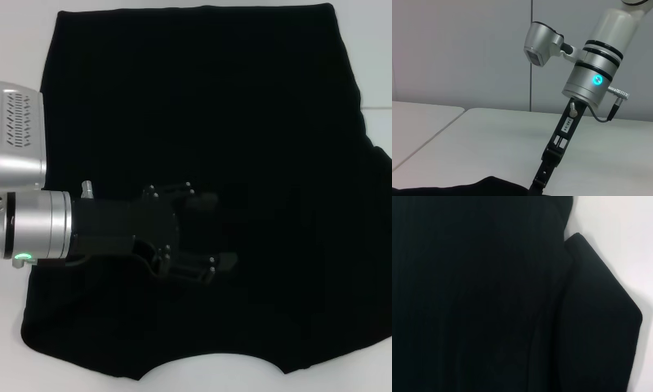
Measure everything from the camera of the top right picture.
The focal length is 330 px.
What's the depth of the surface at (630, 165) in this frame? Measure in centimetres.
=> approx. 57.4 centimetres
What's the depth of the surface at (560, 115) in this frame? Measure in centimetres.
=> approx. 81.3 centimetres
What's the depth of the surface at (501, 115) in this frame? Measure in centimetres.
=> approx. 80.6 centimetres
What's the depth of the surface at (392, 162) in this frame? Measure in centimetres.
=> approx. 57.1 centimetres
What's the depth of the surface at (431, 52) in this frame? Measure in centimetres.
=> approx. 85.8 centimetres
What's the depth of the surface at (561, 26) in this frame? Measure in centimetres.
=> approx. 78.0 centimetres
What depth does the camera see the surface at (644, 177) at? Measure in centimetres.
=> approx. 53.6 centimetres
